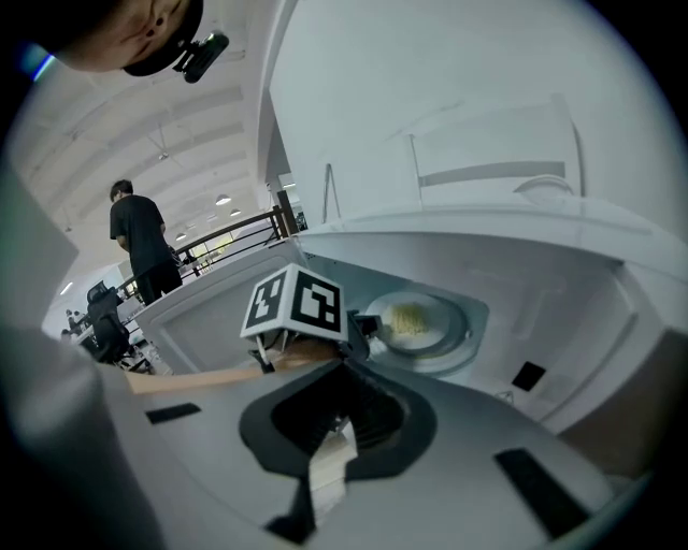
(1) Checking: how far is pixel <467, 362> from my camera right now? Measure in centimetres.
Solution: About 18.1 centimetres.
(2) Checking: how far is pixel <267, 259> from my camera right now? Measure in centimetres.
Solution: About 25.6 centimetres.
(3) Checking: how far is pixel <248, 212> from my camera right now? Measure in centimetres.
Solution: About 485.8 centimetres.
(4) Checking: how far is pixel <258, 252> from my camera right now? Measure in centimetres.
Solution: About 24.6 centimetres.
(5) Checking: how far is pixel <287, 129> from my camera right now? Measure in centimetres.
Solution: About 96.3 centimetres.
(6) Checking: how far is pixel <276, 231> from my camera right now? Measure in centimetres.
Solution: About 251.9 centimetres.
